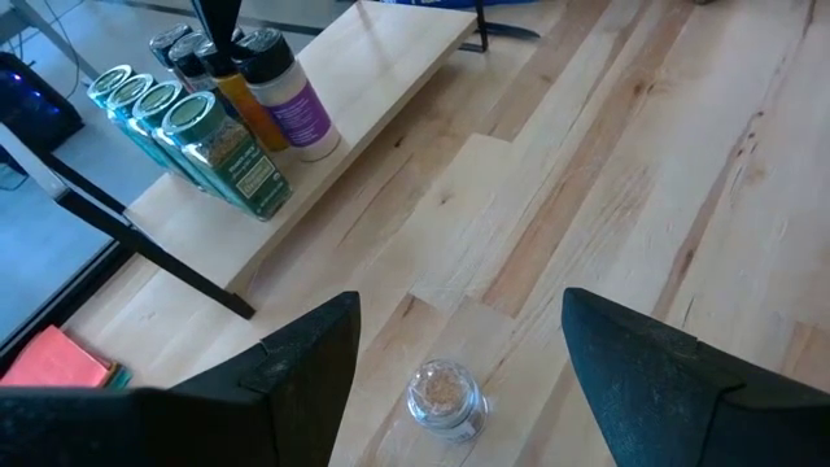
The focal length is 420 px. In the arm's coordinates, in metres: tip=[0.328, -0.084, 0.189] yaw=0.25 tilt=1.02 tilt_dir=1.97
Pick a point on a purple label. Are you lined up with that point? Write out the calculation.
Purple label: pixel (301, 116)
Going straight down, the gripper lands at: (509, 454)
Error right in the picture ~ -0.139 m
Error up in the picture ~ 0.255 m
Picture right, in the arm's axes = (cos(yaw), sin(yaw)) = (cos(0.25), sin(0.25)) = (0.969, 0.247)
Picture up, in the arm's axes = (-sin(yaw), cos(yaw)) = (-0.247, 0.969)
Move = error right * picture right + error up * picture up = -0.139 * (0.969, 0.247) + 0.255 * (-0.247, 0.969) = (-0.198, 0.213) m
New position = tip + move = (0.328, -0.084) + (-0.198, 0.213) = (0.130, 0.129) m
Distance to move = sqrt((-0.198)**2 + 0.213**2) = 0.291 m
Lined up (within 0.02 m)? 0.291 >= 0.02, so no
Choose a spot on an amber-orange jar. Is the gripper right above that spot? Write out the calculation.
Amber-orange jar: pixel (240, 96)
Going straight down, the gripper lands at: (509, 454)
Error right in the picture ~ -0.185 m
Error up in the picture ~ 0.263 m
Picture right, in the arm's axes = (cos(yaw), sin(yaw)) = (cos(0.25), sin(0.25)) = (0.969, 0.247)
Picture up, in the arm's axes = (-sin(yaw), cos(yaw)) = (-0.247, 0.969)
Move = error right * picture right + error up * picture up = -0.185 * (0.969, 0.247) + 0.263 * (-0.247, 0.969) = (-0.244, 0.209) m
New position = tip + move = (0.328, -0.084) + (-0.244, 0.209) = (0.084, 0.125) m
Distance to move = sqrt((-0.244)**2 + 0.209**2) = 0.321 m
Lined up (within 0.02 m)? 0.321 >= 0.02, so no
